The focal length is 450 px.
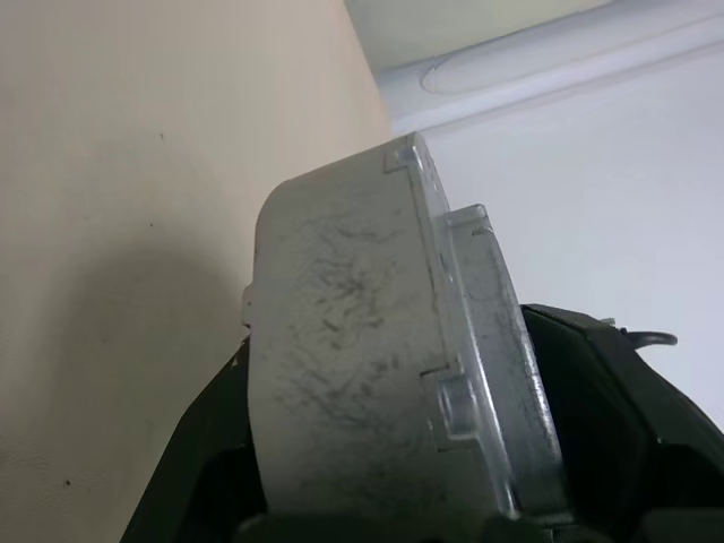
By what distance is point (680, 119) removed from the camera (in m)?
0.82

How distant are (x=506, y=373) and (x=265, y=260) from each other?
42 millimetres

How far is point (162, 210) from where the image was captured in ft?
0.52

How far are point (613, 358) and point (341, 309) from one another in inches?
1.62

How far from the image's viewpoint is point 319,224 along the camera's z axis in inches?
2.89

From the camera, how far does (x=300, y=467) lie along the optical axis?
62mm

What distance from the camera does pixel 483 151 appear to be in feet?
2.94

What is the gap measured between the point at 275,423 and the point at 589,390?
45 millimetres

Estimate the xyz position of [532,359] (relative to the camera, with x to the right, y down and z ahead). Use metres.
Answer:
(0.026, 0.013, 0.069)

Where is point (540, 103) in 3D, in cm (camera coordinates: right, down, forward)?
(35.7, -34.3, 89.2)

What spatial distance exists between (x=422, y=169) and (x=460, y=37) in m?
1.03

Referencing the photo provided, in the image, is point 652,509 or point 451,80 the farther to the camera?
point 451,80

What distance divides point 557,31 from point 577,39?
0.04m

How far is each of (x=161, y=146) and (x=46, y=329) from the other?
0.09m

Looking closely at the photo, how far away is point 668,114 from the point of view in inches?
32.43

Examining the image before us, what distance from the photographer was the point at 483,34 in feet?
3.10

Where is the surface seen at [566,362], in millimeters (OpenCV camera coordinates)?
(32, 14, 71)

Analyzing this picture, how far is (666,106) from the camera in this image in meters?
0.83

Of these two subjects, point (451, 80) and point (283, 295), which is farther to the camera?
point (451, 80)

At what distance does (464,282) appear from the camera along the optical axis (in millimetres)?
73
